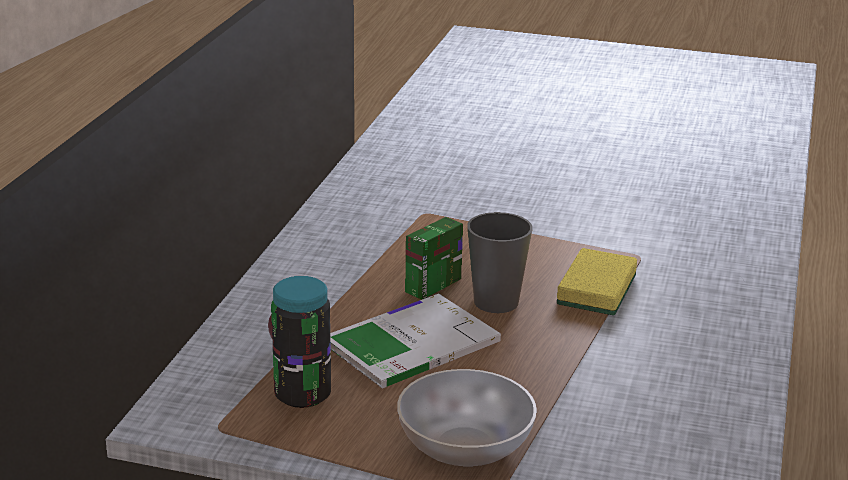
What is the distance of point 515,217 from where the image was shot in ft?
5.553

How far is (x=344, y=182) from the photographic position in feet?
6.645

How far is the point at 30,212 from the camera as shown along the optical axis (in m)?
1.642

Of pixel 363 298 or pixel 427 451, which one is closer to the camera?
pixel 427 451

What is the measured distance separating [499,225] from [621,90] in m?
0.761

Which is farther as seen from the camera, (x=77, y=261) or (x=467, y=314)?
(x=77, y=261)

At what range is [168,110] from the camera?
77.66 inches

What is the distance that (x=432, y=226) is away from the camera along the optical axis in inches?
67.59

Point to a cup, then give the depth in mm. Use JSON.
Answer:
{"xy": [498, 259], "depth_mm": 1644}

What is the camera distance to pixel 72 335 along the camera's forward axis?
1787 mm

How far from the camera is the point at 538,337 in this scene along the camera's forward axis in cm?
163.9

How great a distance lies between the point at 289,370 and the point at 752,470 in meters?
0.492

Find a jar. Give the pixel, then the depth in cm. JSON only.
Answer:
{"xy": [301, 341], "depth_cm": 145.4}

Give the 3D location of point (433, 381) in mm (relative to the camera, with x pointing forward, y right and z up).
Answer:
(1474, 10, -150)

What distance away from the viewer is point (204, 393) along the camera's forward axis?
1526mm

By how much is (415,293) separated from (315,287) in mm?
276

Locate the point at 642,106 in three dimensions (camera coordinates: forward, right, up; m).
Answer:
(2.317, 0.365, 0.223)

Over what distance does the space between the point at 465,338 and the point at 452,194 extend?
422 mm
